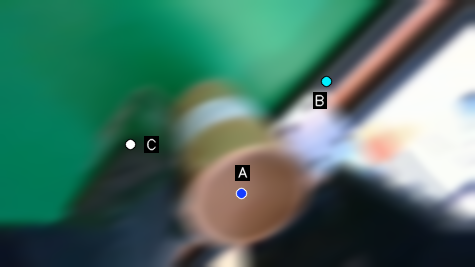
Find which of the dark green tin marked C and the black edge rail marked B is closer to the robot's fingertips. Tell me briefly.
I'd say the dark green tin.
